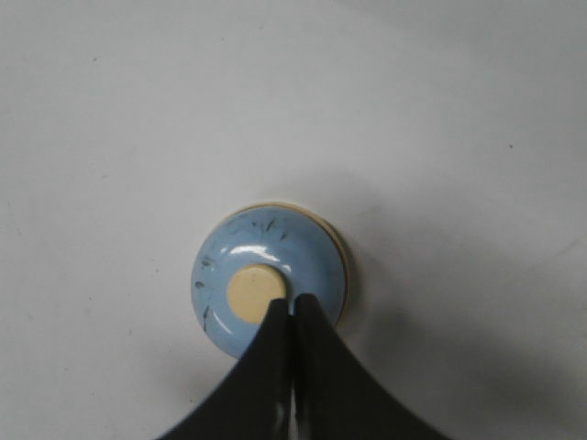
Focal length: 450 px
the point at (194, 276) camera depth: 16.6 cm
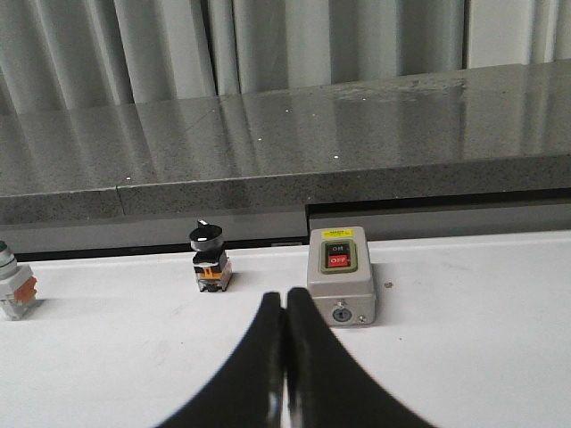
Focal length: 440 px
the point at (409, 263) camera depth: 47.2 cm
